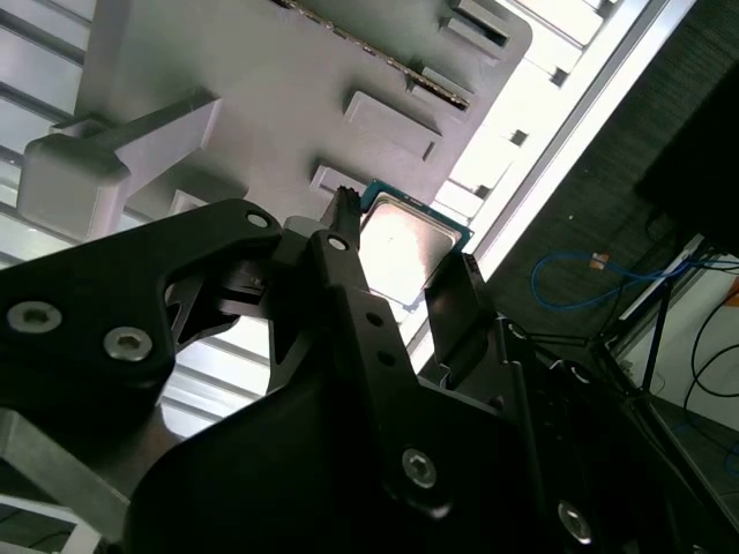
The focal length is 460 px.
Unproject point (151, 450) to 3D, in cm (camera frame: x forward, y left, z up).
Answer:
(6.4, 3.1, -2.5)

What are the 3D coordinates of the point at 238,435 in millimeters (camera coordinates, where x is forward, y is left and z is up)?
(64, 18, -23)

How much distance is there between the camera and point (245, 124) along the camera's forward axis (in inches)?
10.68

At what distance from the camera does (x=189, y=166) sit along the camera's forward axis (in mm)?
284

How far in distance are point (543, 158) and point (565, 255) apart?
1.061m

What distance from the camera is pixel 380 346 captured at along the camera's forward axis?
8.2cm

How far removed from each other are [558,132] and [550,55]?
0.045 metres

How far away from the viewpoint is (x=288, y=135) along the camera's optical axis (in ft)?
0.899

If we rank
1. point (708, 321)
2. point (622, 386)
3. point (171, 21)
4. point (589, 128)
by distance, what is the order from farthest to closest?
point (708, 321) → point (622, 386) → point (589, 128) → point (171, 21)

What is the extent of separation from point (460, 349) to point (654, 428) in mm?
1145

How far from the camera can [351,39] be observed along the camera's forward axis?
24.5 cm

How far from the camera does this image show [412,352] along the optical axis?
1.192 feet

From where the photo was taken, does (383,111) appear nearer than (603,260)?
Yes

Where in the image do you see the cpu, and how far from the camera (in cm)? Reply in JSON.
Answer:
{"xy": [404, 244], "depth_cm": 14.7}

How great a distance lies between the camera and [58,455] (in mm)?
60

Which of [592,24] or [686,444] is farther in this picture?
[686,444]

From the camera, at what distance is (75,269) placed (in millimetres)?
73

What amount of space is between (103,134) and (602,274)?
1.349 meters
